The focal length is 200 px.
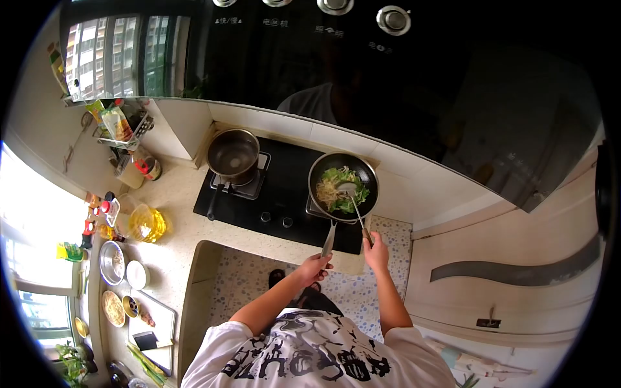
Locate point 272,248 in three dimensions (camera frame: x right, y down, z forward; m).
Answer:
(-0.135, 0.244, 0.791)

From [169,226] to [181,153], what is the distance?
1.119ft

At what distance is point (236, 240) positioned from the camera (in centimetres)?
78.0

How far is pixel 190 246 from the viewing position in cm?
73.4

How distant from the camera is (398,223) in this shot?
185.1 centimetres

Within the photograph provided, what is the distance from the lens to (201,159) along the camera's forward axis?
88.3 centimetres

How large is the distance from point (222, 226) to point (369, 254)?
595mm

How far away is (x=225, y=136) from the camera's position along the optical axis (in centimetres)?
78.7

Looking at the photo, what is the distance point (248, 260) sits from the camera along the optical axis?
4.800ft

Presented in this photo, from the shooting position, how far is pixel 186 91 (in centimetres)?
112.4

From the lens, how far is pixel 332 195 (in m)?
0.803

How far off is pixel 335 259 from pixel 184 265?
2.155ft

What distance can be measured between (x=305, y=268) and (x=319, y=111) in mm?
428

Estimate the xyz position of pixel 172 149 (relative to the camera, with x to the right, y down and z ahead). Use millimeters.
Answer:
(-585, -179, 728)

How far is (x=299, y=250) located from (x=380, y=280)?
37.6 centimetres

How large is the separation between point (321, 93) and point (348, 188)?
436 mm

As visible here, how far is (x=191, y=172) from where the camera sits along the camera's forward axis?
87.4cm

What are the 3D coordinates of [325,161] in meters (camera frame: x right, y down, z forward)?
(0.088, -0.117, 0.830)
